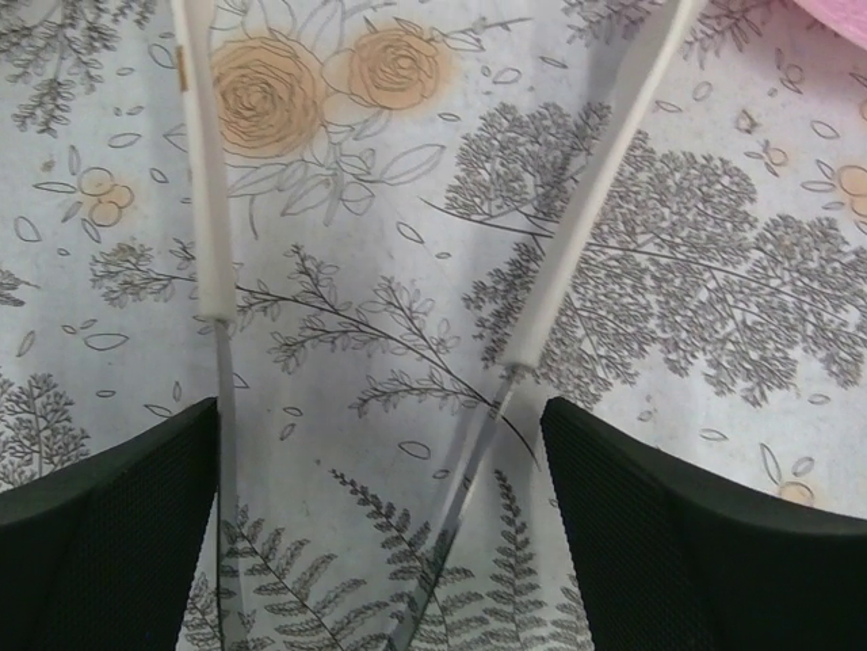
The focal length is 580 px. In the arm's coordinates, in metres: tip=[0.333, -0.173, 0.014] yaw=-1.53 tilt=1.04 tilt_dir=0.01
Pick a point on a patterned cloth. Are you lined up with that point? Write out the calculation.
Patterned cloth: at (698, 271)
Going straight down, the gripper lands at: (384, 406)
Gap right in the picture ~ 0.089 m
Gap up in the picture ~ 0.038 m
Picture right, in the arm's axes = (cos(yaw), sin(yaw)) = (cos(-1.53), sin(-1.53)) = (0.041, -0.999)
Picture up, in the arm's axes = (-sin(yaw), cos(yaw)) = (0.999, 0.041)
Move = gap right * picture right + gap up * picture up = 0.089 * (0.041, -0.999) + 0.038 * (0.999, 0.041) = (0.042, -0.087) m
Target = tip + move = (0.333, -0.173) + (0.042, -0.087) = (0.375, -0.260) m
Distance to move = sqrt(0.042**2 + (-0.087)**2) = 0.097 m
Lined up (within 0.02 m)? 0.097 >= 0.02, so no
